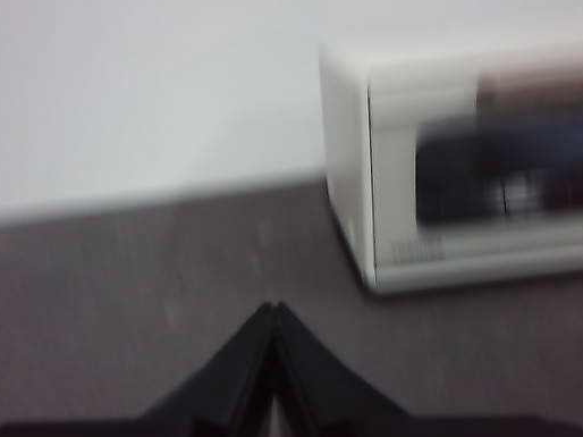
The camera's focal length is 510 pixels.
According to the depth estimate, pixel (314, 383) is 89 mm from the camera.
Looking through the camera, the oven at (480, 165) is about 388 mm away.
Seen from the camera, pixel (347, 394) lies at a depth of 86 mm.
